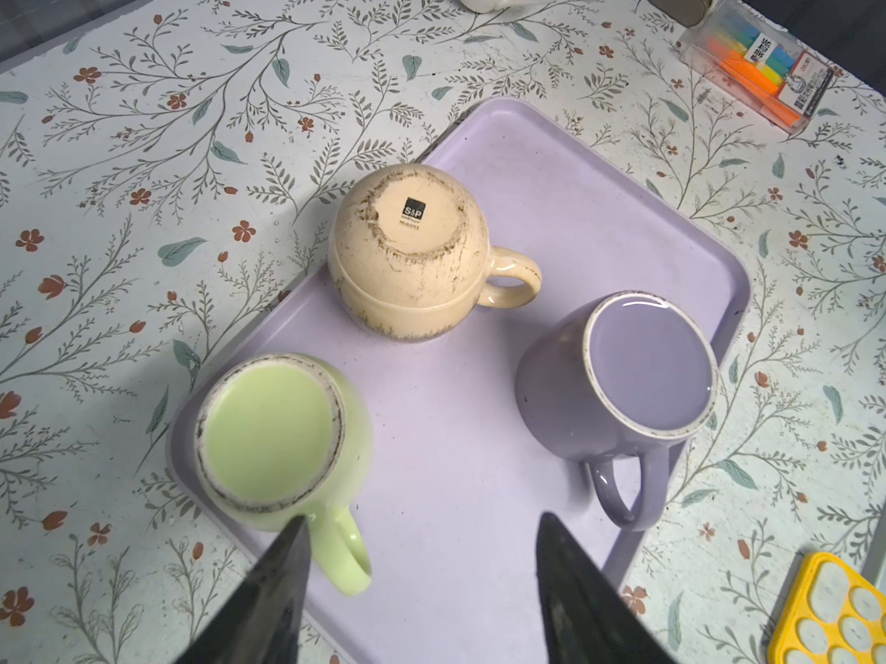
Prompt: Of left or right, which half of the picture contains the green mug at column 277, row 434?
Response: left

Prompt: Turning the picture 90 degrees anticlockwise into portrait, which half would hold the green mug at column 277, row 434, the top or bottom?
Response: bottom

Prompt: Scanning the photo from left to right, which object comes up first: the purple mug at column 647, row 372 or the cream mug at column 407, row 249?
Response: the cream mug

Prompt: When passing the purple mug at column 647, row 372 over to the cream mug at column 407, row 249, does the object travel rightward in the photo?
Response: no

